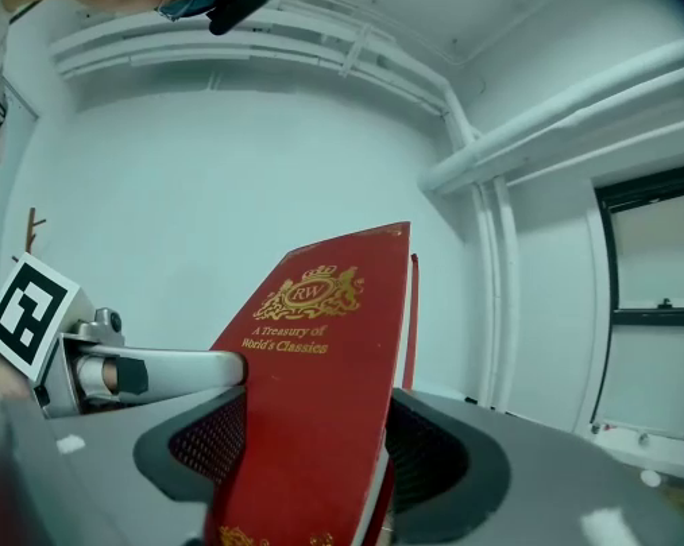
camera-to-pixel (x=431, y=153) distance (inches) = 70
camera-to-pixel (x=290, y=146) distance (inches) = 47
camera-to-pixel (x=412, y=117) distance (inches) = 69
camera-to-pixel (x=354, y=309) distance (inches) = 5
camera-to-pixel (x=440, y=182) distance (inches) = 59
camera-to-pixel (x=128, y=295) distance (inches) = 28
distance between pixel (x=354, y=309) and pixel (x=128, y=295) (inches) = 49
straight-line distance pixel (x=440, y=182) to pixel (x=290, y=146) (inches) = 45
